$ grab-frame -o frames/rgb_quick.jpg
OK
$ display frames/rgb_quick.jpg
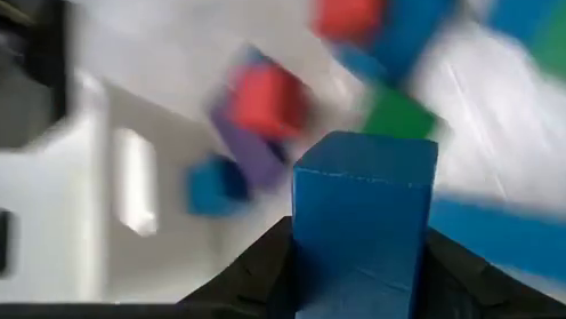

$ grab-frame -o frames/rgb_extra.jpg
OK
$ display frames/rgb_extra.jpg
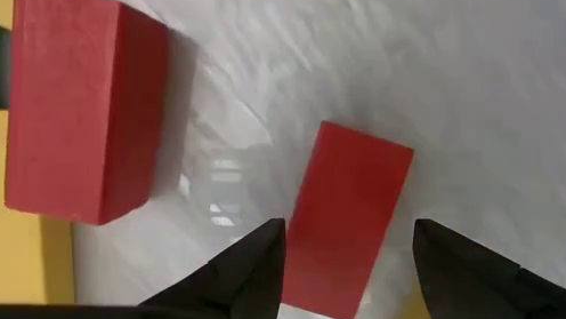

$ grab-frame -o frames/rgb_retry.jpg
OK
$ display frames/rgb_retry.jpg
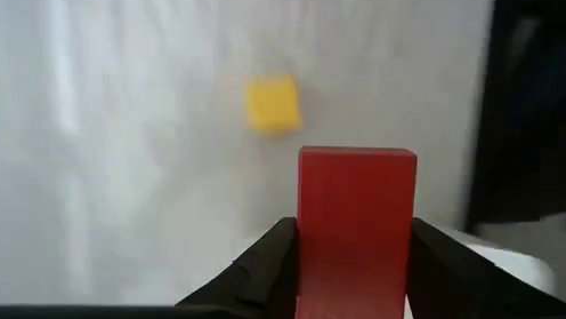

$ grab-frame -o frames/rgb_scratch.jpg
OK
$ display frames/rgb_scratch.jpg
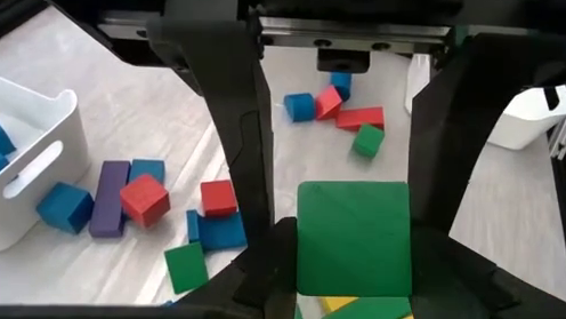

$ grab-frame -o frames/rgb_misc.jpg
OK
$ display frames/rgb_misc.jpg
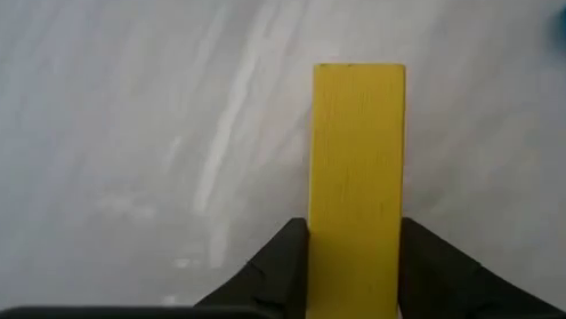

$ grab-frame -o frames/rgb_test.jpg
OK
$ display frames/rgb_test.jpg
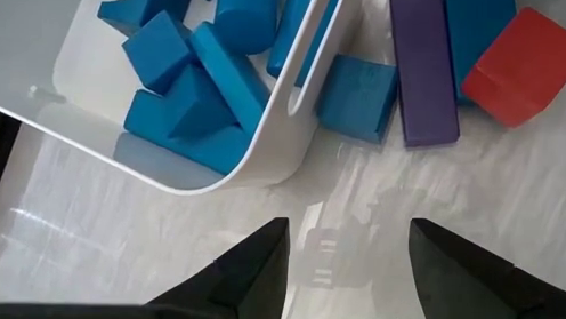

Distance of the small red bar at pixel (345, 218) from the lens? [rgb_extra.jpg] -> ~10.9cm
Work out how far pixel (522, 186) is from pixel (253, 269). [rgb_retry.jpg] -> ~32.4cm
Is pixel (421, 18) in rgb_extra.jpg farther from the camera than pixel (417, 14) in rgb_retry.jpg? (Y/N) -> N
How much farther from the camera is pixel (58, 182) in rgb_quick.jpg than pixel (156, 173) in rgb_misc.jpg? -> 22.5cm
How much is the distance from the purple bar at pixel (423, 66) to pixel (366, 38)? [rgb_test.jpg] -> ~4.0cm
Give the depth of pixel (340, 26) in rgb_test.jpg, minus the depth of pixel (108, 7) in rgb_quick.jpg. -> -27.6cm
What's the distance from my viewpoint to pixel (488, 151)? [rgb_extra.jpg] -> ~11.9cm
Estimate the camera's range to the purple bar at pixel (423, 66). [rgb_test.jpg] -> ~17.1cm
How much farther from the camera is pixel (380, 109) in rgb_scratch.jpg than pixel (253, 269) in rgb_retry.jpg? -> 40.3cm
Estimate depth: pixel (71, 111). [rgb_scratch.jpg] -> ~31.9cm
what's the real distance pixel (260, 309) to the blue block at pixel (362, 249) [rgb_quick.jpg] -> ~2.8cm
